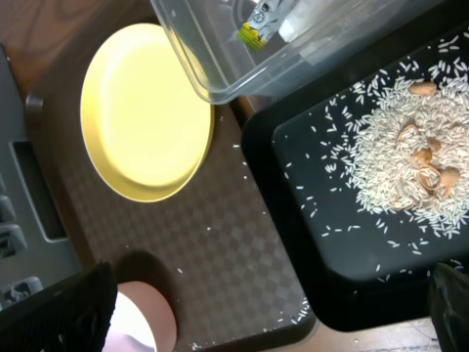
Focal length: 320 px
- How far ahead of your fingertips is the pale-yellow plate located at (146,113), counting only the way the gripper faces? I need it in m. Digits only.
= 0.275
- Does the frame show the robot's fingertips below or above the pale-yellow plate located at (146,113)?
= below
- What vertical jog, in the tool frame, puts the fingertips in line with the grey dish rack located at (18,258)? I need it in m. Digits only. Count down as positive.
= 0.176
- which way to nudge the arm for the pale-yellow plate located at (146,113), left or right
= left
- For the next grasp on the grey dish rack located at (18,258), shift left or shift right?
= left
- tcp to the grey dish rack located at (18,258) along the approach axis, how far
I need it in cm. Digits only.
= 22.6
